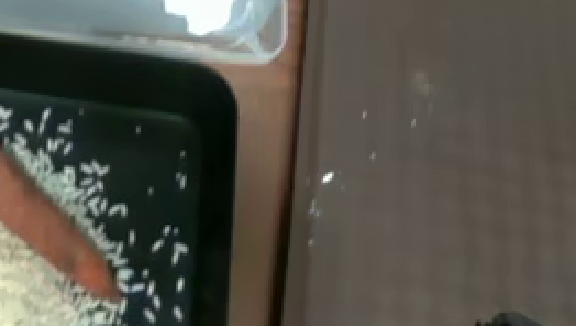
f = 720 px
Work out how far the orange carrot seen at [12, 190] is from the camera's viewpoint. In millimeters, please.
~307 mm

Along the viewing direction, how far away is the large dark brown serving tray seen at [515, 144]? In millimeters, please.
~427 mm

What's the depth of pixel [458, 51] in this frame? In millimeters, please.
~446 mm

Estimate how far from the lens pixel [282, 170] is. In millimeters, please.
~381 mm

